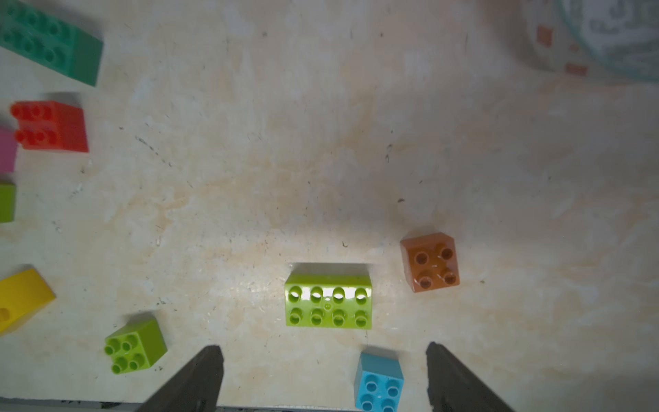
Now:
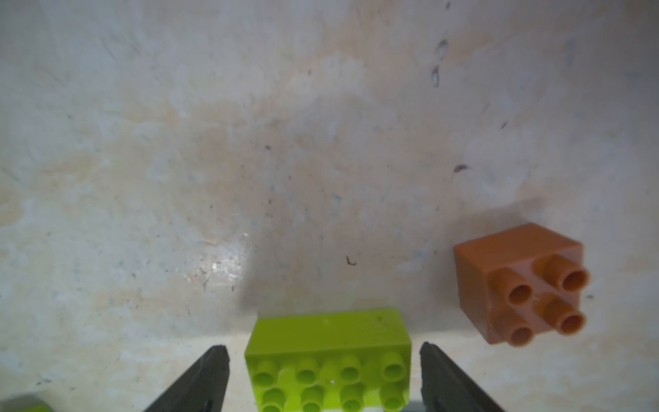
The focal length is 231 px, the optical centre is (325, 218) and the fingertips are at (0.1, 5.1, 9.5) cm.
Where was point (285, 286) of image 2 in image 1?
[308, 255]
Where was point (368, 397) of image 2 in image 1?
[347, 319]
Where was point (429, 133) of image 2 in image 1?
[385, 182]
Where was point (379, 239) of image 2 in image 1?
[360, 233]
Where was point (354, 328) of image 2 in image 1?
[343, 280]
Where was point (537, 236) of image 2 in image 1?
[438, 236]
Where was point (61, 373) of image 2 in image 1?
[173, 298]
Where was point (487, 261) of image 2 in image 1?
[411, 244]
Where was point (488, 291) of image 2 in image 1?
[411, 259]
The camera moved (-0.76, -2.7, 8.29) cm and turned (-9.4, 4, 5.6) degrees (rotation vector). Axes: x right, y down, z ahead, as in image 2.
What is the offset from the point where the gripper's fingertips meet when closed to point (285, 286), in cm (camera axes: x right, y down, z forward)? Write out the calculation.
Same point in image 1: (308, 255)
Lens distortion: small
With the camera's turn undone = (308, 255) rotated by (9.4, -4, -5.6) degrees = (294, 219)
Disparity in y = 219 − 286 = -67 px
Pixels from centre = 219 − 218 = 1 px
Depth = (focal length × move down − pixels from centre × move ahead) / disparity = (231 × (-2.7) − 1 × 8.29) / (-67) = (-623.7 − 8.29) / (-67) = -631.99 / (-67) = 9.4 cm
Right of the camera ≈ -1.6 cm
Down from the camera ≈ 2.6 cm
From the fingertips = (right, down, depth) − fingertips = (-1.6, 2.6, 9.4) − (0.1, 5.1, 9.5) = (-1.7, -2.5, -0.1) cm
Between the fingers? no
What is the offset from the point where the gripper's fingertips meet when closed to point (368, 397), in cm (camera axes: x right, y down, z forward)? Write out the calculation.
Same point in image 1: (347, 319)
Lens distortion: small
With the camera's turn undone = (347, 319) rotated by (9.4, -4, -5.6) degrees = (337, 275)
Disparity in y = 275 − 397 = -122 px
Pixels from centre = 275 − 218 = 57 px
Depth = (focal length × move down − pixels from centre × move ahead) / disparity = (231 × (-2.7) − 57 × 8.29) / (-122) = (-623.7 − 472.53) / (-122) = -1096.23 / (-122) = 9.0 cm
Right of the camera ≈ 1.7 cm
Down from the camera ≈ 6.5 cm
From the fingertips = (right, down, depth) − fingertips = (1.7, 6.5, 9.0) − (0.1, 5.1, 9.5) = (1.6, 1.4, -0.5) cm
Between the fingers? maybe
